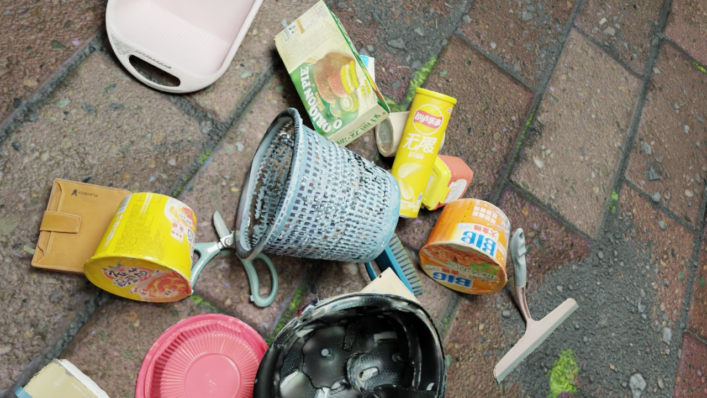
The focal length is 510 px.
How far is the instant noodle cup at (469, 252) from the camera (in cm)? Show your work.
Opposite edges: (465, 198), (465, 293)
True size ≈ 16.4 cm
Size in pixels = 293 - 198 = 95 px
Distance from the camera = focal length * true size / size in pixels = 510 * 16.4 / 95 = 88.0 cm
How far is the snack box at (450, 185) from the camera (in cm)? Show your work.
Opposite edges: (452, 156), (433, 210)
True size ≈ 10.4 cm
Size in pixels = sqrt((452 - 433)^2 + (210 - 156)^2) = 57 px
Distance from the camera = focal length * true size / size in pixels = 510 * 10.4 / 57 = 93.1 cm
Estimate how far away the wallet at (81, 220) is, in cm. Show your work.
Opposite edges: (92, 184), (70, 272)
True size ≈ 13.0 cm
Size in pixels = sqrt((92 - 70)^2 + (272 - 184)^2) = 91 px
Distance from the camera = focal length * true size / size in pixels = 510 * 13.0 / 91 = 72.9 cm
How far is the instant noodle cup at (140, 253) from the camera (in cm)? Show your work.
Opposite edges: (83, 265), (192, 265)
True size ≈ 14.9 cm
Size in pixels = 192 - 83 = 109 px
Distance from the camera = focal length * true size / size in pixels = 510 * 14.9 / 109 = 69.7 cm
